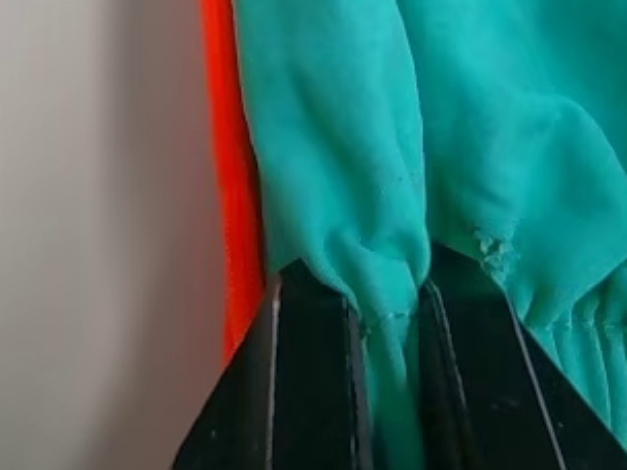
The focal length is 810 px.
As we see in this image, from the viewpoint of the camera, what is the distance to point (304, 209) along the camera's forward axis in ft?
0.266

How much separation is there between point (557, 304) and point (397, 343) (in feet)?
0.089

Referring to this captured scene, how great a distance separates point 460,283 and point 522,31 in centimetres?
3.8

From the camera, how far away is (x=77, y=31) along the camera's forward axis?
12.4 cm

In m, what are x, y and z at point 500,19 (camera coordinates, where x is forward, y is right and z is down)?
(0.096, 0.023, -0.026)

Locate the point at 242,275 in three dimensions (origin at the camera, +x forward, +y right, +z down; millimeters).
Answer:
(88, -8, 4)

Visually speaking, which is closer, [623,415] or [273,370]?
[273,370]

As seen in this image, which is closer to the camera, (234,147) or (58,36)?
(234,147)

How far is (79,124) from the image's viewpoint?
0.119 metres

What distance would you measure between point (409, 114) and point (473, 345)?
0.083ft

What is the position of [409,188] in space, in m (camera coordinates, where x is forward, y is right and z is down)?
(0.081, 0.010, -0.005)

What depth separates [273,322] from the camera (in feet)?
0.243

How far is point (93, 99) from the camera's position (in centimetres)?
12.0

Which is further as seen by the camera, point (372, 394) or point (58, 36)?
point (58, 36)

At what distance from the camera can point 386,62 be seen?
83 millimetres

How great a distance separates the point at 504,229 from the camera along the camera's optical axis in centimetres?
9.1

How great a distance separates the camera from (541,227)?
9.4 centimetres

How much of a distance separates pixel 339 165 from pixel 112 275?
4.5 centimetres

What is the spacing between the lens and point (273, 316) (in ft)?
0.246

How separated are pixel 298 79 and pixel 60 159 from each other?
1.92 inches

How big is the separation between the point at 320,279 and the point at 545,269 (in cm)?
3.0
